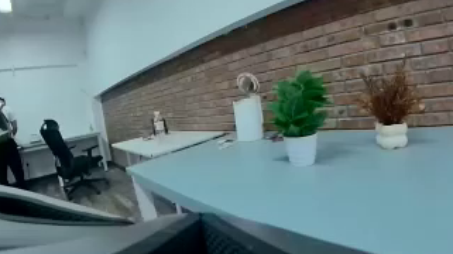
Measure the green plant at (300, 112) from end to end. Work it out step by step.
Real span ≈ 16.9 cm
Edge pixels: (294, 78), (305, 135)
Span in pixels = sqrt((305 - 294)^2 + (135 - 78)^2) = 58 px
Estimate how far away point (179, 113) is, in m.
1.867
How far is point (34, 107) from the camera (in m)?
3.083
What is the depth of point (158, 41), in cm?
171.9
